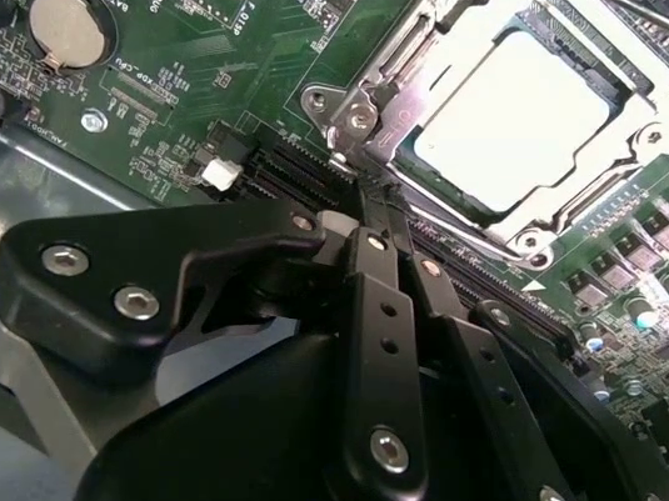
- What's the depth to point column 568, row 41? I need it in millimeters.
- Its depth is about 127mm.
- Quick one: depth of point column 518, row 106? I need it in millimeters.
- It's about 133mm away.
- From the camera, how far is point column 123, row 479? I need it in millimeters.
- That's 53mm.
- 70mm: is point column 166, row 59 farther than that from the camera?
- yes
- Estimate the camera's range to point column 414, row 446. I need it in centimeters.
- 7cm or so.
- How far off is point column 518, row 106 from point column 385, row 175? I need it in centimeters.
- I'd say 4cm.
